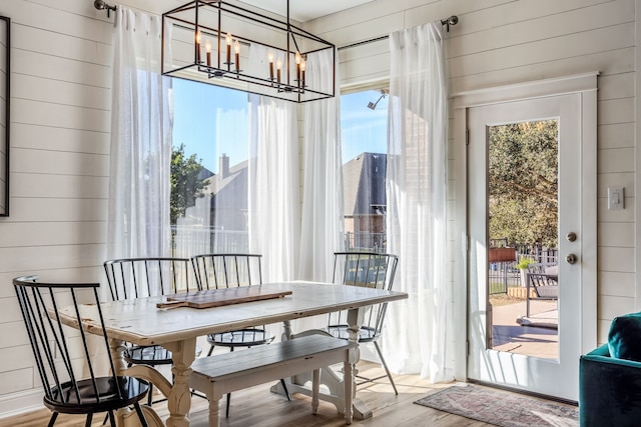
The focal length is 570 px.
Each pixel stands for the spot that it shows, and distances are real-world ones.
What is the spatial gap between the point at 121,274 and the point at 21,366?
0.76 m

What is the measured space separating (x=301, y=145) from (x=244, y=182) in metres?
0.65

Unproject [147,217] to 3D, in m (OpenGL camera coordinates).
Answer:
(-1.12, -0.03, -3.69)

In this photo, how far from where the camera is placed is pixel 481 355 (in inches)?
154

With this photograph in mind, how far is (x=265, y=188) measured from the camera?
456 cm

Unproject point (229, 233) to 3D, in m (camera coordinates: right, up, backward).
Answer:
(-0.72, -0.16, -4.49)

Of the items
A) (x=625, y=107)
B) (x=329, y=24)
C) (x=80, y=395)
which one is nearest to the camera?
(x=80, y=395)

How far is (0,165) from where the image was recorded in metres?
3.18

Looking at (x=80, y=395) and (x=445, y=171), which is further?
(x=445, y=171)

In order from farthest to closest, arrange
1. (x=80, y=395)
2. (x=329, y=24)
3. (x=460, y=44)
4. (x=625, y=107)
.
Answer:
(x=329, y=24) → (x=460, y=44) → (x=625, y=107) → (x=80, y=395)

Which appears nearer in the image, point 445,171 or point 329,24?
point 445,171

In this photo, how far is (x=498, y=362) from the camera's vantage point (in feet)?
12.6

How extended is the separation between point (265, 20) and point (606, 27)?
2563 mm

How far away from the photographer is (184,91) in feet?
13.9

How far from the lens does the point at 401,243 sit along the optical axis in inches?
165

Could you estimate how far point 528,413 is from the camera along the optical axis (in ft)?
10.9

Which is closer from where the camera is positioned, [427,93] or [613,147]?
[613,147]

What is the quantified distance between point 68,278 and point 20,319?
1.14 feet

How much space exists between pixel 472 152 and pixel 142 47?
232 centimetres

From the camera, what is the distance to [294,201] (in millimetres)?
4773

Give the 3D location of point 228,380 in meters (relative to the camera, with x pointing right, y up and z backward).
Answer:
(-0.43, -0.78, -2.66)

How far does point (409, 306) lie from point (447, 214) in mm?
735

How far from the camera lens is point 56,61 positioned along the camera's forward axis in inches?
135
